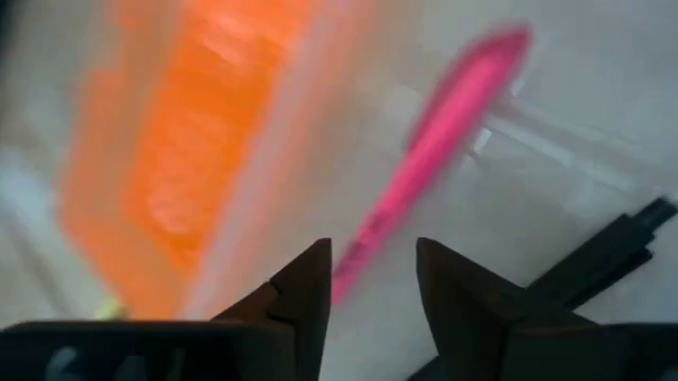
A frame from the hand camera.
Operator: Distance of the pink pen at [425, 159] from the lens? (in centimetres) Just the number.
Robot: 12.7
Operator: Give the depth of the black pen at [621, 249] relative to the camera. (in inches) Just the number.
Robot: 3.9
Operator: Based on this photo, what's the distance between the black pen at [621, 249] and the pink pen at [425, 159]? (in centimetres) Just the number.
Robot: 6.4
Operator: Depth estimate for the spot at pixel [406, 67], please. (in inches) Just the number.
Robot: 5.3
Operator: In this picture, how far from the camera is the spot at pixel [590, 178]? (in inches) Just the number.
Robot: 4.2
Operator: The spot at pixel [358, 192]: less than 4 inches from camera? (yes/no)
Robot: No
